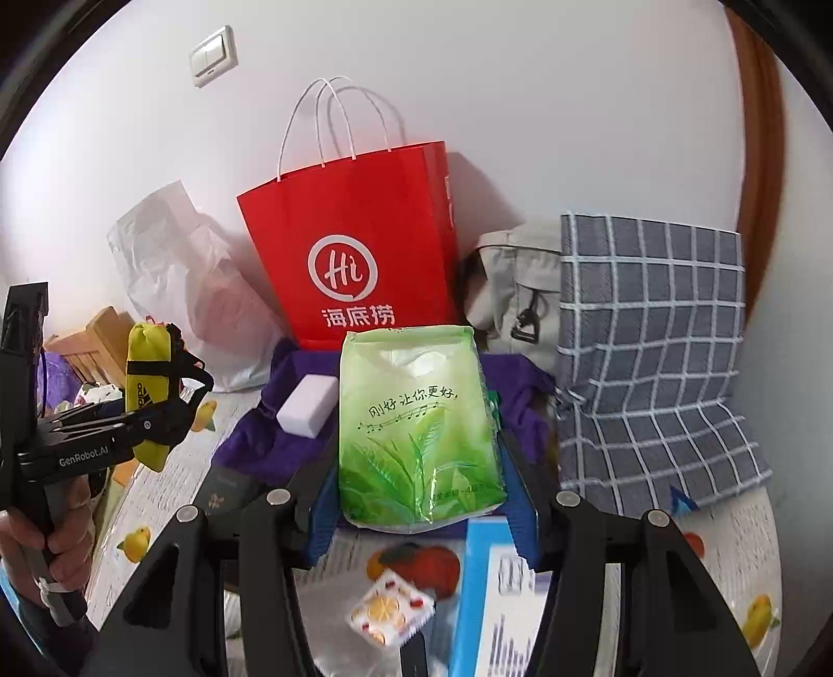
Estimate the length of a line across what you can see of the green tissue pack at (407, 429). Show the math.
Physical size ≈ 5.1 cm
Endpoints: (339, 437), (493, 419)
Size in the image = √((493 − 339)² + (437 − 419)²) = 155 px
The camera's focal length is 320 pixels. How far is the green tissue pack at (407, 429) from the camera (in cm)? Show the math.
Depth = focal length × physical size ÷ size in the image = 320 × 5.1 ÷ 155 = 10.5 cm
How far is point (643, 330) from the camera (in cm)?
26.4
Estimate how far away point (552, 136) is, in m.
0.307
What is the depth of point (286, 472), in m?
0.324
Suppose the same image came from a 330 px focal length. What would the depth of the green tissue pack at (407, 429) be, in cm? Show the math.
Depth = focal length × physical size ÷ size in the image = 330 × 5.1 ÷ 155 = 10.9 cm
